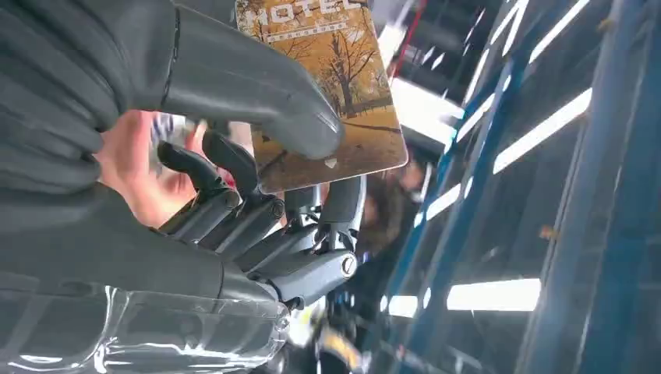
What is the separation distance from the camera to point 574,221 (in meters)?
2.080

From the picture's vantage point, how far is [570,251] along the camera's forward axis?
6.708ft

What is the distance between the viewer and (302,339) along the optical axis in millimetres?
1886

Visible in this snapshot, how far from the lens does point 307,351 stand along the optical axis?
188.5 centimetres

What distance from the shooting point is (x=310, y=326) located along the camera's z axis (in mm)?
1890
